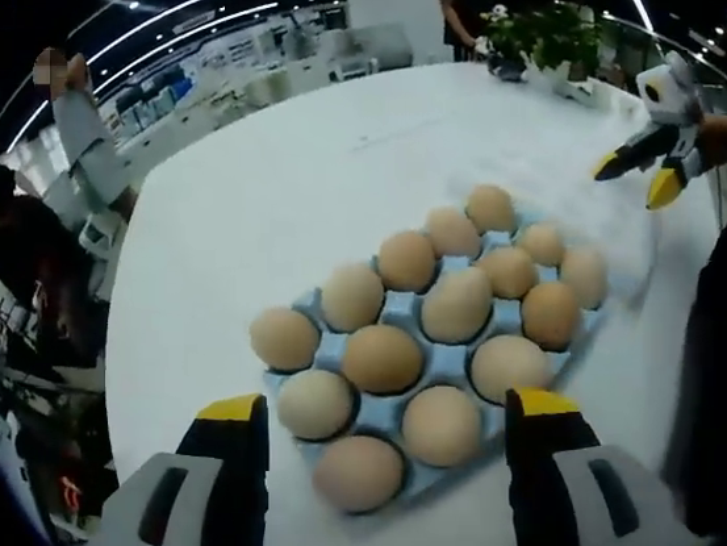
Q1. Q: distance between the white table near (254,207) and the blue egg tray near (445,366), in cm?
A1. 32.2

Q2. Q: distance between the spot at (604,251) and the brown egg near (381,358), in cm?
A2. 20.7

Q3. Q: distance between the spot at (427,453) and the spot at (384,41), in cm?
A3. 293.9

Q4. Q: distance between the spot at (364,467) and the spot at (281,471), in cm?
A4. 8.2

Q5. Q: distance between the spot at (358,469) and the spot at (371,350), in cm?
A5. 6.1

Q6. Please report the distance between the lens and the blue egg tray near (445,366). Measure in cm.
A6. 14.1

